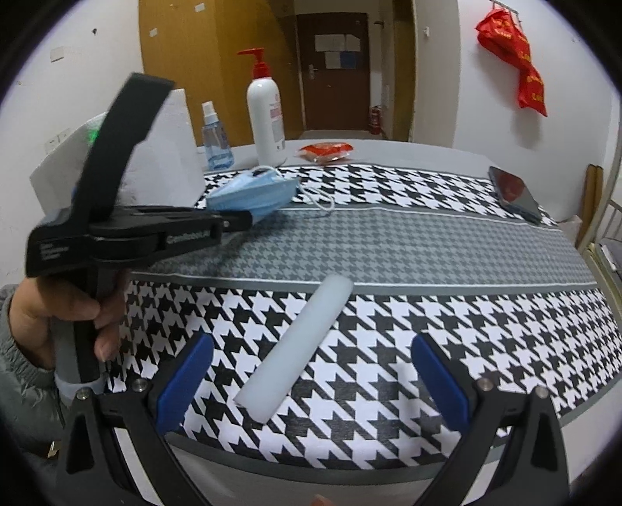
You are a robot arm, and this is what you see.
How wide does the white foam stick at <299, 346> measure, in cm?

around 2.2 cm

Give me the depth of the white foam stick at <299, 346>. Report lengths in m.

around 0.131 m

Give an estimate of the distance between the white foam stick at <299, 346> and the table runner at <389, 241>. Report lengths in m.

around 0.126 m

